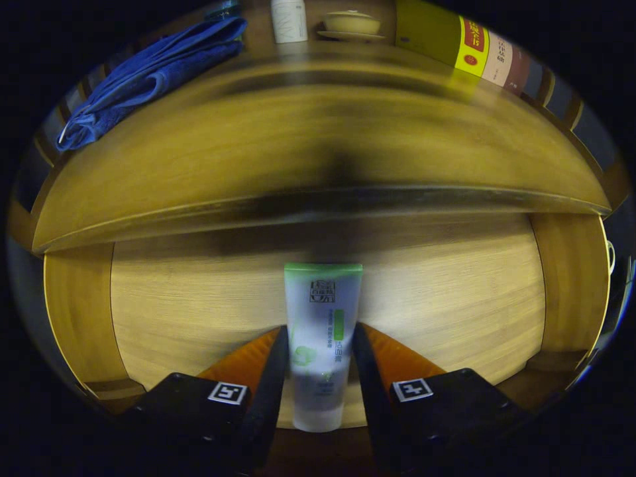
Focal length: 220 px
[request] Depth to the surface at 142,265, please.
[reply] approximately 0.149 meters
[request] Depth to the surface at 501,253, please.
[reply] approximately 0.149 meters
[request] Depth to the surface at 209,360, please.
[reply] approximately 0.139 meters
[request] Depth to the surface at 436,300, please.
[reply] approximately 0.146 meters
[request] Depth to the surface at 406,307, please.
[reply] approximately 0.145 meters
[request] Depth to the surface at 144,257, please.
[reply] approximately 0.150 meters
